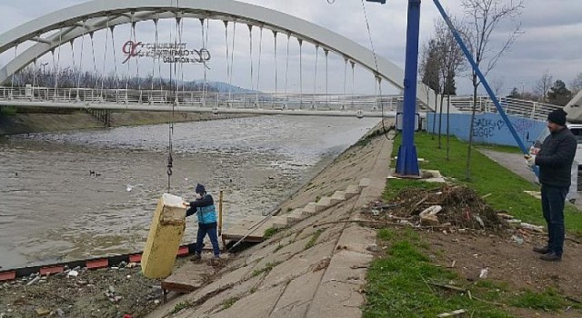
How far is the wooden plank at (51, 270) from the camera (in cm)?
896.9
